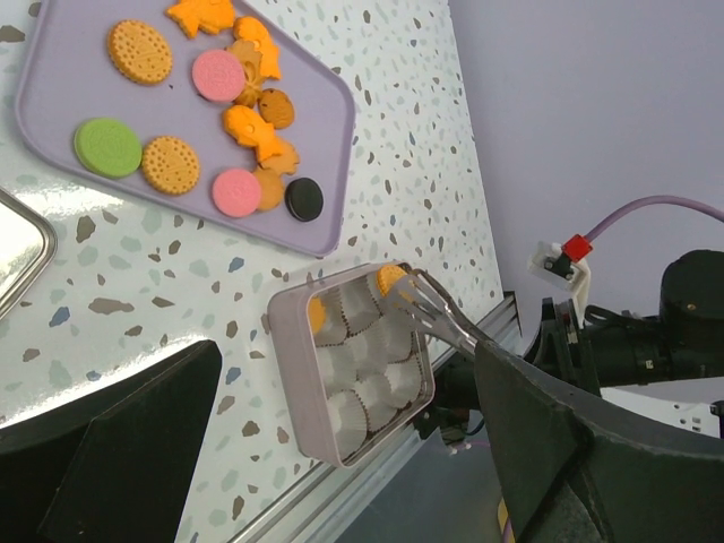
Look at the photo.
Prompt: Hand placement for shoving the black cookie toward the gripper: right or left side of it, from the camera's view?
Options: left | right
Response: left

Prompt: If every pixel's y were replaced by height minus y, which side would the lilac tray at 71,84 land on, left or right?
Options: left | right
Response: left

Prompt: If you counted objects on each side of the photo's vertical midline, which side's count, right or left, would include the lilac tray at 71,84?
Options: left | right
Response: left

